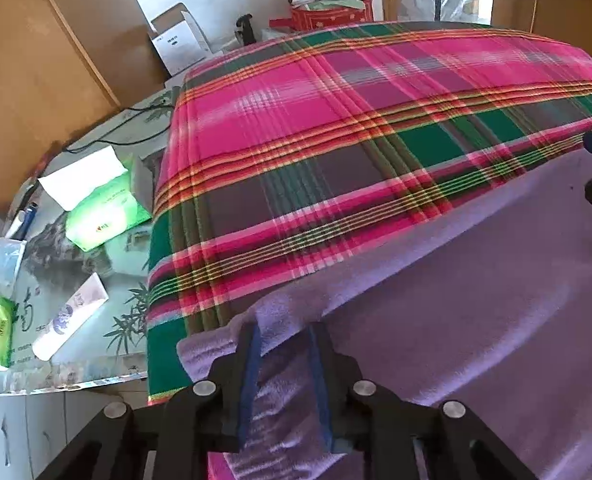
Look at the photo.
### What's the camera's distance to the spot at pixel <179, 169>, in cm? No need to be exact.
21 centimetres.

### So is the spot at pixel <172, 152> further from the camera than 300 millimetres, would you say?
No.

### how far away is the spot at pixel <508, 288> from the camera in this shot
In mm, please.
117 millimetres.

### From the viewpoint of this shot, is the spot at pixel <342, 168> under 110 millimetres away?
No.

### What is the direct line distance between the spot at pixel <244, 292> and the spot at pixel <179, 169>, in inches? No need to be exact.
4 inches.

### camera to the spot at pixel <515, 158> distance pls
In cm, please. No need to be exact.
17 centimetres.

